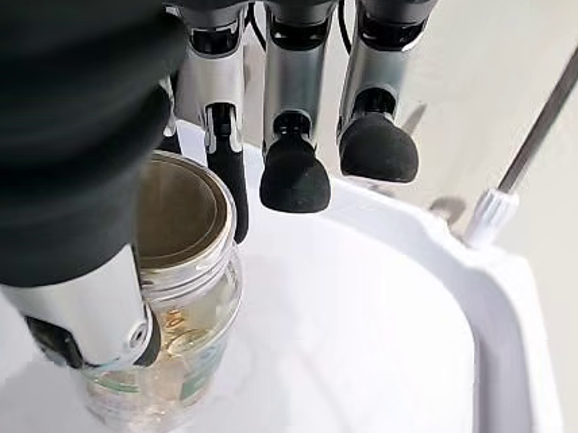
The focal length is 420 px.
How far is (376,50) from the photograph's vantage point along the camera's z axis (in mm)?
121

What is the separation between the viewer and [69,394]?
0.772 ft

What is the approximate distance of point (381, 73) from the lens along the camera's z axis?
0.127m

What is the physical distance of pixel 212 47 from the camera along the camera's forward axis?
0.405 feet
